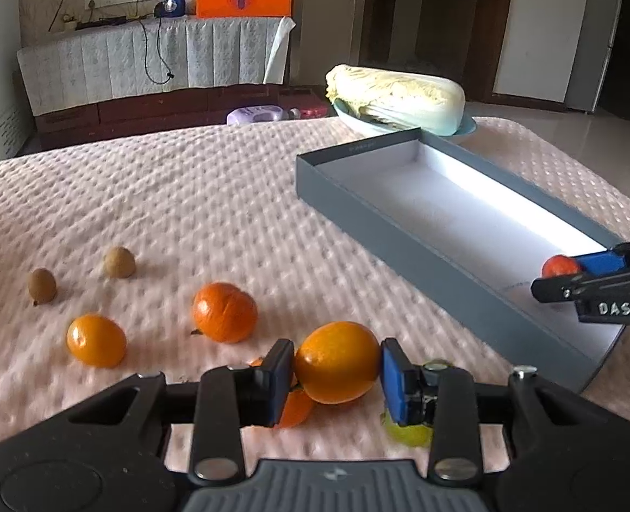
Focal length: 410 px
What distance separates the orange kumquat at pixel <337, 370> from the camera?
13.7 cm
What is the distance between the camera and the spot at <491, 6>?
217.1 cm
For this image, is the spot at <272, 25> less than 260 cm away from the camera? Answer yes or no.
Yes
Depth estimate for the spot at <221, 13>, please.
146.6 cm
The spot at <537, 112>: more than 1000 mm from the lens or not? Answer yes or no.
Yes
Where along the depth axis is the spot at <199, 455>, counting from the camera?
6.4 cm
